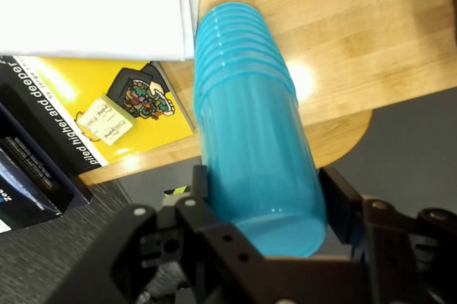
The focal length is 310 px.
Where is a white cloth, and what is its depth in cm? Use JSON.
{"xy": [86, 27], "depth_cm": 30.1}
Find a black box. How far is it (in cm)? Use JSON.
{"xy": [9, 168], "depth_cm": 38.7}
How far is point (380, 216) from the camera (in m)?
0.115
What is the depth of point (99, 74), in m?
0.354
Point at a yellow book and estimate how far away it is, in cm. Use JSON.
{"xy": [157, 135], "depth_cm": 40.2}
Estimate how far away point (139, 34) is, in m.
0.310
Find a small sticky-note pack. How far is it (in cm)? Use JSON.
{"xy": [105, 120], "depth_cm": 38.0}
